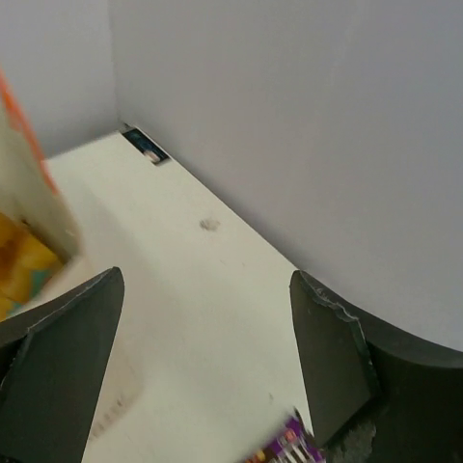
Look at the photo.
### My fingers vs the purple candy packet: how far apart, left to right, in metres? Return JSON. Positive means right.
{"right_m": 0.078}

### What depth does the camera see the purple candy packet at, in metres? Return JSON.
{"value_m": 0.383}

